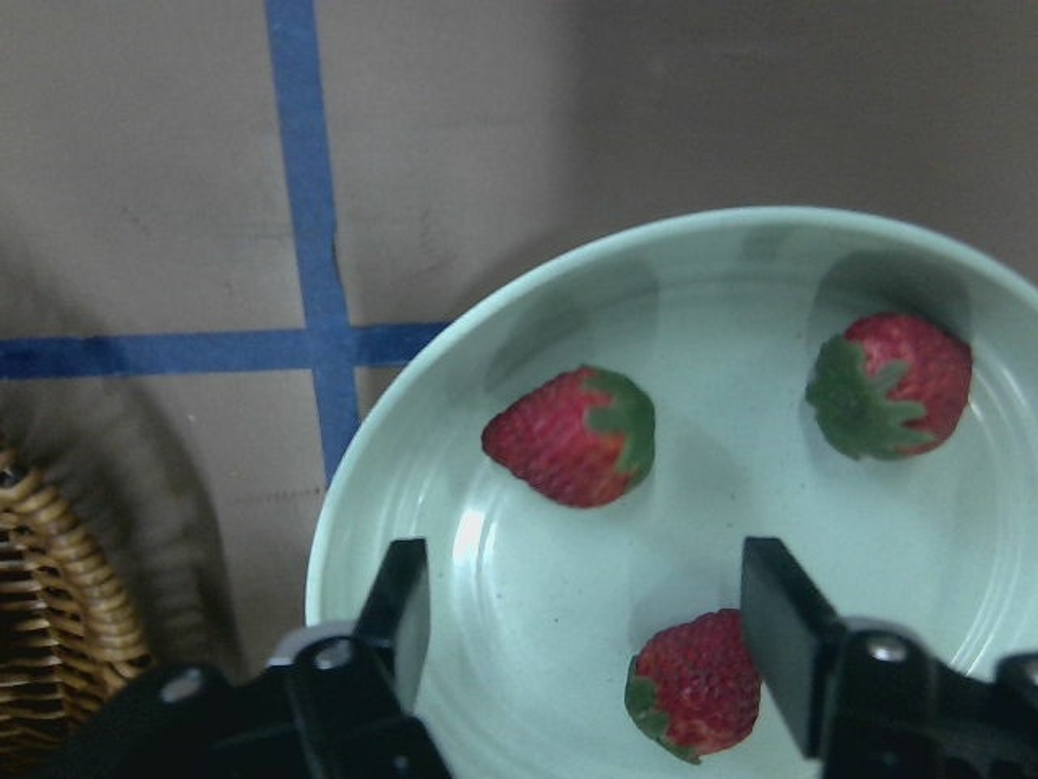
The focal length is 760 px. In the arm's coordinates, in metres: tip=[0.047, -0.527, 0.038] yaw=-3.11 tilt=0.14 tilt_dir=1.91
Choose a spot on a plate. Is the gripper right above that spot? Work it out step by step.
Plate: pixel (716, 307)
Spot straight below the gripper: (575, 504)
Offset right in the picture ≈ 0.032 m
Offset up in the picture ≈ 0.050 m
Picture right, in the arm's axes = (cos(yaw), sin(yaw)) = (cos(-3.11), sin(-3.11)) = (-1.000, -0.032)
Picture up, in the arm's axes = (-sin(yaw), cos(yaw)) = (0.032, -1.000)
Move = offset right × picture right + offset up × picture up = 0.032 × (-1.000, -0.032) + 0.050 × (0.032, -1.000) = (-0.030, -0.051) m
New position = tip + move = (0.047, -0.527) + (-0.030, -0.051) = (0.017, -0.578) m
Distance to move = √((-0.030)² + (-0.051)²) = 0.059 m
Lined up (within 0.02 m)? 0.059 ≥ 0.02, so no
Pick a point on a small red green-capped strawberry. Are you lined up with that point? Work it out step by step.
Small red green-capped strawberry: pixel (578, 437)
Spot straight below the gripper: (575, 504)
Offset right in the picture ≈ 0.000 m
Offset up in the picture ≈ 0.025 m
Picture right, in the arm's axes = (cos(yaw), sin(yaw)) = (cos(-3.11), sin(-3.11)) = (-1.000, -0.032)
Picture up, in the arm's axes = (-sin(yaw), cos(yaw)) = (0.032, -1.000)
Move = offset right × picture right + offset up × picture up = 0.000 × (-1.000, -0.032) + 0.025 × (0.032, -1.000) = (0.001, -0.025) m
New position = tip + move = (0.047, -0.527) + (0.001, -0.025) = (0.048, -0.552) m
Distance to move = √(0.001² + (-0.025)²) = 0.025 m
Lined up (within 0.02 m)? 0.025 ≥ 0.02, so no
